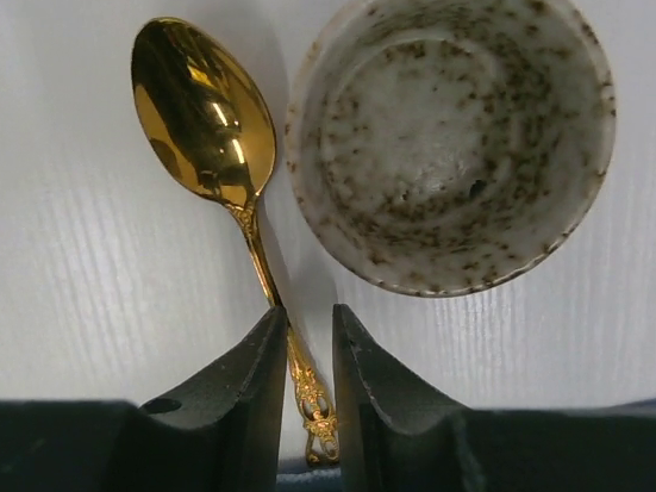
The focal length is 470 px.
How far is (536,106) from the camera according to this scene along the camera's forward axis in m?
0.12

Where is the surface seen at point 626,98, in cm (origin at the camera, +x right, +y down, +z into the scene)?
(8.6, -4.3, 13.5)

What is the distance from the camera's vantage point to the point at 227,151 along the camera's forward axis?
0.12 m

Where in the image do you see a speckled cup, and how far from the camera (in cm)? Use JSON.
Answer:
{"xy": [451, 128], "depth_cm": 13.2}

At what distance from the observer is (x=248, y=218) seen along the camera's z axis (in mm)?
134

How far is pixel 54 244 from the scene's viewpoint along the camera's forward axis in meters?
0.14

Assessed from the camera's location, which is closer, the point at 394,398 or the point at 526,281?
the point at 394,398

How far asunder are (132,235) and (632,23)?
157mm

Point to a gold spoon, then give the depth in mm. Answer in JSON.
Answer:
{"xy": [204, 111], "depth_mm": 120}

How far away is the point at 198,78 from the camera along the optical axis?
118 millimetres

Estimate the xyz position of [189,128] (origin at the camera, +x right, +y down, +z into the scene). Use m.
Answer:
(-0.036, -0.031, 0.122)

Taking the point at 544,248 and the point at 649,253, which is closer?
the point at 544,248

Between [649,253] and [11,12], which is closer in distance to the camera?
[11,12]

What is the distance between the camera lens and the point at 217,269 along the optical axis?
0.15 m

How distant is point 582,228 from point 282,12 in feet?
0.36

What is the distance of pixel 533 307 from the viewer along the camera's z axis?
15.4 cm

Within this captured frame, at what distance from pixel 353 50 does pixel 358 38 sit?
0.01 metres

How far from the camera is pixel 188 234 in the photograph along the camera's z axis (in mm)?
145

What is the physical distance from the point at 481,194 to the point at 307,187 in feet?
0.20
